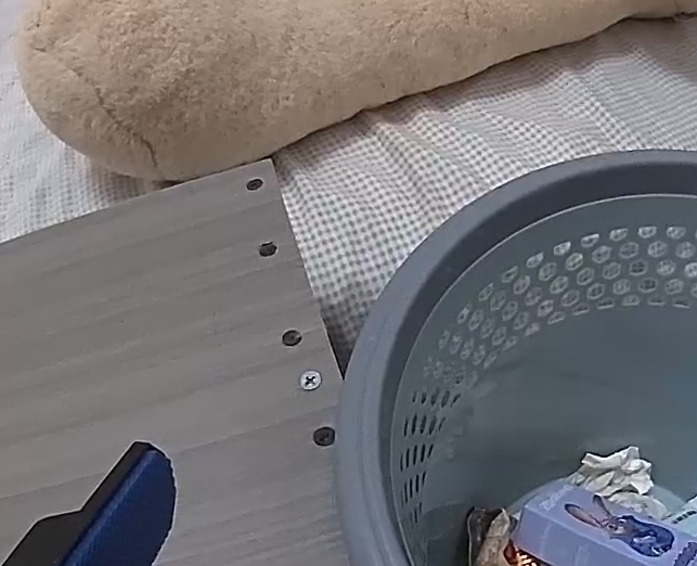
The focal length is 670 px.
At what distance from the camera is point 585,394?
360 mm

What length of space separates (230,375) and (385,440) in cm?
7.7

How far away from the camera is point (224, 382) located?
25.2cm

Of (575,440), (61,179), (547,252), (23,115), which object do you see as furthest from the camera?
(23,115)

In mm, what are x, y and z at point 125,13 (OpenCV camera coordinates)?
(-138, -158, 360)

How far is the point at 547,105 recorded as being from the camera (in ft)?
1.703

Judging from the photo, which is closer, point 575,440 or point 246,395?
point 246,395

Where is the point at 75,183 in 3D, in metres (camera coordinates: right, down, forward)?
(-0.227, -0.079, 0.512)

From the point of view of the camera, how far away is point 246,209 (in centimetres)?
31.4

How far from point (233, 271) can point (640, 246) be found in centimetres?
18.8

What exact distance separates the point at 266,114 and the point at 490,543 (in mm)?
308

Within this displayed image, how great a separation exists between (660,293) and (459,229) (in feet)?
0.436

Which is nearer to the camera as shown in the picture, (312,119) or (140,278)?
(140,278)

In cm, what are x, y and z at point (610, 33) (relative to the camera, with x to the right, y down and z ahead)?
(25.2, -24.7, 58.3)

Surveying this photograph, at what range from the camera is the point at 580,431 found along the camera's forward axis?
1.266 feet

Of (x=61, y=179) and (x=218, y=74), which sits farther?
(x=61, y=179)

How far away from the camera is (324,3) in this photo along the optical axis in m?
0.449

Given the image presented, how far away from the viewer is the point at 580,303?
1.033 ft

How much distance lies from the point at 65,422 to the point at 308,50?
0.308 m

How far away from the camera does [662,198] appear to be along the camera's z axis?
0.273m

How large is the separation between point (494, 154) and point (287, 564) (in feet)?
1.195

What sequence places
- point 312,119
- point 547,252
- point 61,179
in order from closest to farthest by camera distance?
point 547,252, point 312,119, point 61,179

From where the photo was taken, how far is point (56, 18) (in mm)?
358
